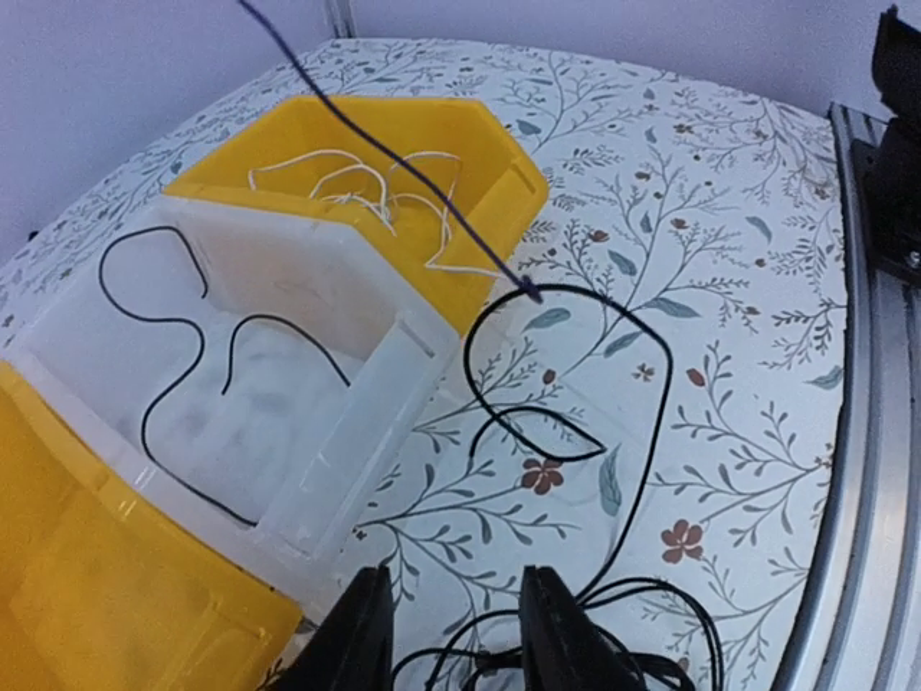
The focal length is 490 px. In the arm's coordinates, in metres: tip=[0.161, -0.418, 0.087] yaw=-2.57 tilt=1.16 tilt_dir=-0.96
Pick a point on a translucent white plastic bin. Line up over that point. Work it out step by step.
Translucent white plastic bin: pixel (279, 413)
Where the gripper would land: (474, 630)
Offset right in the image ≈ -0.091 m
Offset up in the image ≈ 0.095 m
Image right, in the arm's axes = (cos(yaw), sin(yaw)) = (cos(-2.57), sin(-2.57)) = (-0.841, -0.541)
Image up, in the arm's axes = (-sin(yaw), cos(yaw)) = (0.541, -0.841)
Move = offset right × image right + offset up × image up = -0.091 × (-0.841, -0.541) + 0.095 × (0.541, -0.841) = (0.128, -0.031) m
Target = tip + move = (0.161, -0.418) + (0.128, -0.031) = (0.289, -0.449) m
Length of the move = √(0.128² + (-0.031)²) = 0.132 m
Lined up before moving (within 0.02 m)? 0.132 ≥ 0.02, so no
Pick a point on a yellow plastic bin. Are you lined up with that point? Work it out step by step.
Yellow plastic bin: pixel (117, 603)
Where the gripper would land: (474, 630)
Offset right in the image ≈ -0.159 m
Offset up in the image ≈ -0.006 m, ignoring height (the point only appears above the landing spot because of the viewpoint)
Image right, in the arm's axes = (cos(yaw), sin(yaw)) = (cos(-2.57), sin(-2.57)) = (-0.841, -0.541)
Image up, in the arm's axes = (-sin(yaw), cos(yaw)) = (0.541, -0.841)
Move = offset right × image right + offset up × image up = -0.159 × (-0.841, -0.541) + (-0.006) × (0.541, -0.841) = (0.130, 0.091) m
Target = tip + move = (0.161, -0.418) + (0.130, 0.091) = (0.291, -0.327) m
Length of the move = √(0.130² + 0.091²) = 0.159 m
Lined up (within 0.02 m)? 0.159 ≥ 0.02, so no
